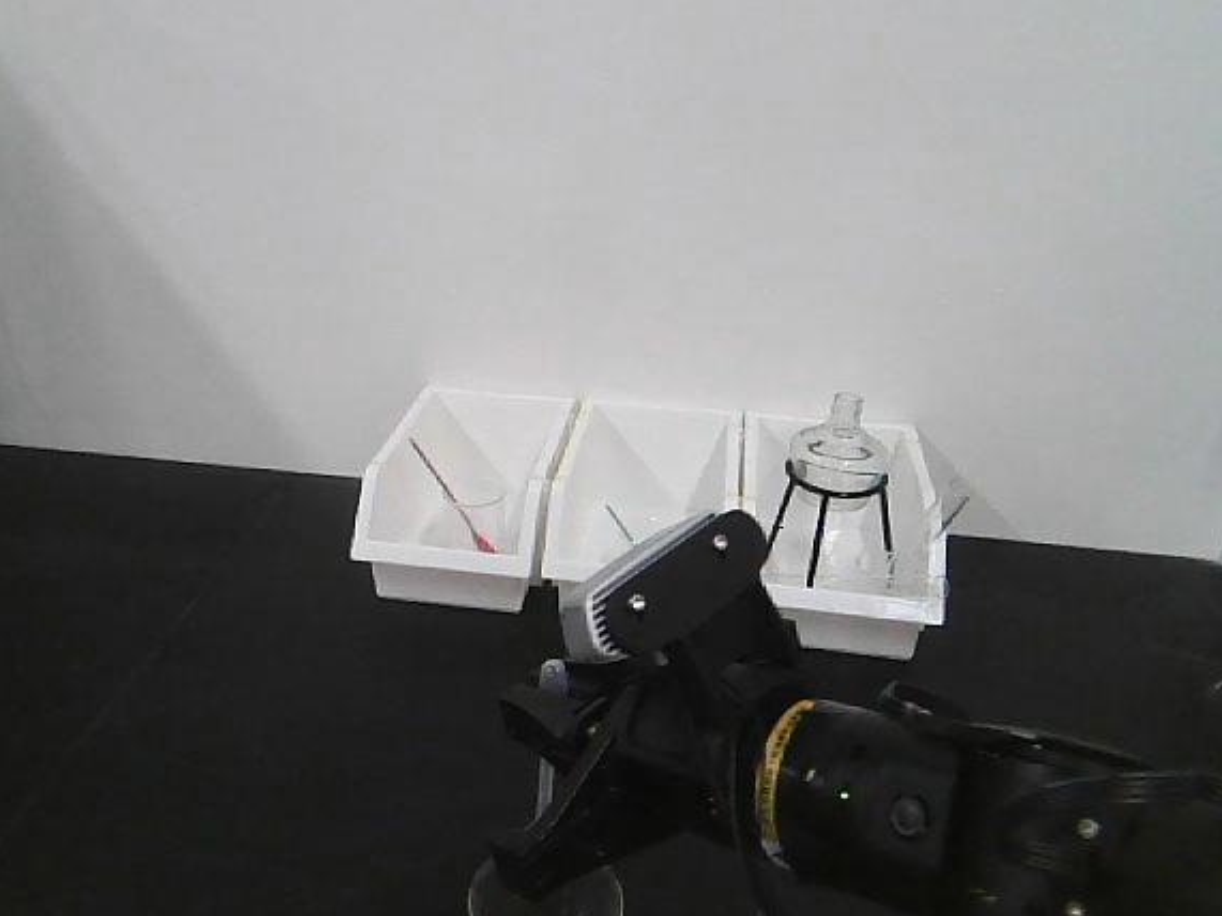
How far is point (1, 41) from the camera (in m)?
1.007
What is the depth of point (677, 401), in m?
1.019
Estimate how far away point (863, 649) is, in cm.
85.1
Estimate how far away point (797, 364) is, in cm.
98.3
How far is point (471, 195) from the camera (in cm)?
98.0
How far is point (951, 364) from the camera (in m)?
0.964
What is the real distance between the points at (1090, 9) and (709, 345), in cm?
40.2
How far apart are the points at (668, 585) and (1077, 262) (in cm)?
71.4
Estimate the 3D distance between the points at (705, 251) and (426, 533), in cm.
37.4
